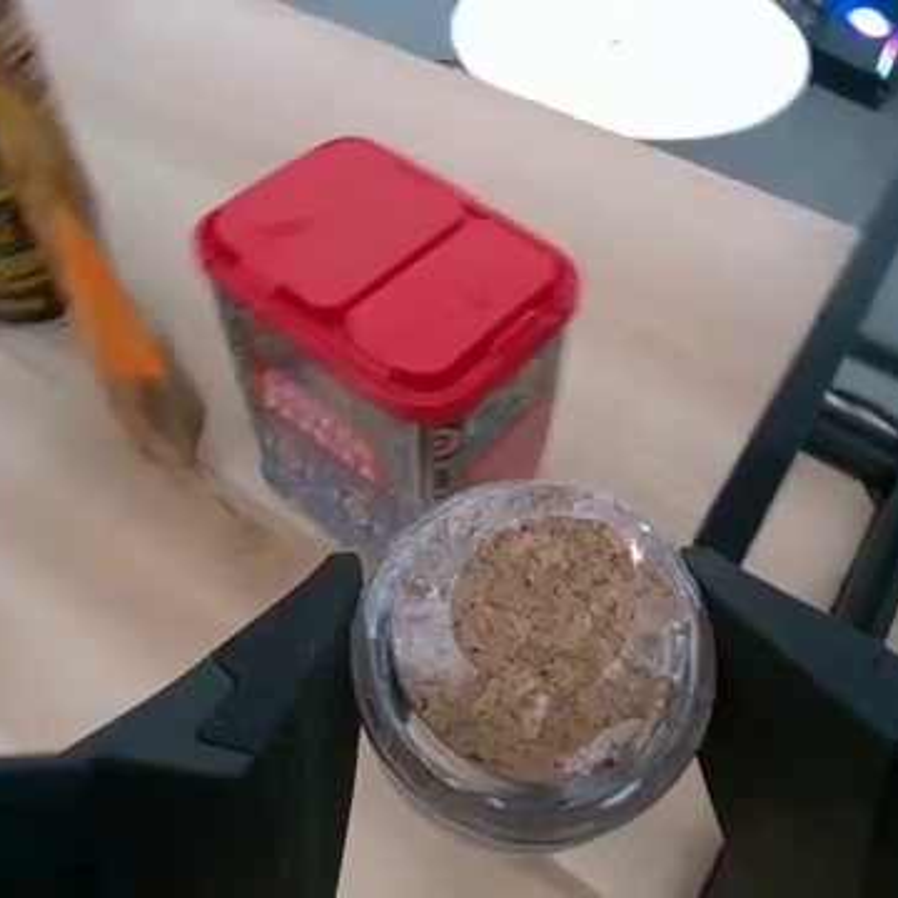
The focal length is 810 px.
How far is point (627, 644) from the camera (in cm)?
8.1
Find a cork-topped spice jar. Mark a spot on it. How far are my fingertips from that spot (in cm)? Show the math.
Where the fingertips would meet: pixel (525, 590), depth ≈ 10.9 cm
Cork-topped spice jar: pixel (535, 644), depth ≈ 8.1 cm
Forward = object depth - fingertip depth = 8.1 - 10.9 = -2.8 cm
Right of the fingertips ≈ -0.2 cm
Down from the fingertips ≈ 0.1 cm
Straight-line distance = sqrt(forward^2 + right^2 + down^2) = sqrt((-2.8)^2 + (-0.2)^2 + 0.1^2) = 2.8 cm
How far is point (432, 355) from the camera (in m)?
0.140
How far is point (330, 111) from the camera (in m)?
0.312
